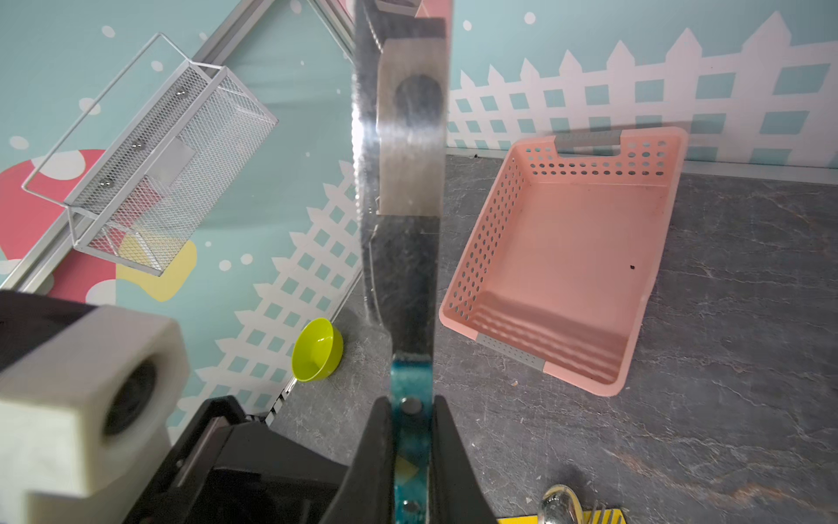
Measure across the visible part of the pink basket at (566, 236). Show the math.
Real size ≈ 29.6 cm
Opposite edges: (526, 364), (595, 132)
Size in pixels = √((595 − 526)² + (364 − 132)²) = 242 px
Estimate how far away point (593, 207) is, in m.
0.429
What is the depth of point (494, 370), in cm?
40.5
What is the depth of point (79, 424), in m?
0.062
